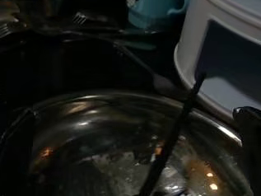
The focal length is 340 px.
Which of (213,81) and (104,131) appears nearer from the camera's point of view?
(104,131)

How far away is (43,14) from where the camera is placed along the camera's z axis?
46.0 cm

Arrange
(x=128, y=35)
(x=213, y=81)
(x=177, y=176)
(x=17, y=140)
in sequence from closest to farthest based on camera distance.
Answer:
(x=17, y=140) → (x=177, y=176) → (x=213, y=81) → (x=128, y=35)

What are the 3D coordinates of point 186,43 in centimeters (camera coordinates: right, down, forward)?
(6.1, -6.1, 38.2)

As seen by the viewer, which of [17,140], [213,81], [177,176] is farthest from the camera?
[213,81]

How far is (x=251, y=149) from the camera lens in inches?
3.94

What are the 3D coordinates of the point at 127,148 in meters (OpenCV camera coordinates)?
(-0.002, 0.038, 0.264)

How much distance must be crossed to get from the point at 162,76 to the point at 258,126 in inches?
12.10

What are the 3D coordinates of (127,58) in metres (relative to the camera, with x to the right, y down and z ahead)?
(-0.005, -0.050, 0.422)

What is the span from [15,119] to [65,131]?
17.4 centimetres

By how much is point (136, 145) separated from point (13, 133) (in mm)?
188

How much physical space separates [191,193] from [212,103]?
0.414ft

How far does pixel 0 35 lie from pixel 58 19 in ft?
0.283

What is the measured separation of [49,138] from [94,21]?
0.840 ft

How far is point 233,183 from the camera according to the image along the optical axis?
24.6 cm

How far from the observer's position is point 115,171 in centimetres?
25.2

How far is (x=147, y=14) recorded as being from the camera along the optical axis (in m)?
0.470

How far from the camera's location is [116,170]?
25.3cm

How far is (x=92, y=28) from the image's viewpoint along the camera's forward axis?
1.495 feet

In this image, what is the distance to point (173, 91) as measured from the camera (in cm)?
38.4

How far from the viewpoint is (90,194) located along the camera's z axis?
0.783 feet

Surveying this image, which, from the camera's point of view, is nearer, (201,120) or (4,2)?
(201,120)

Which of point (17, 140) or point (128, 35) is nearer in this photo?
point (17, 140)
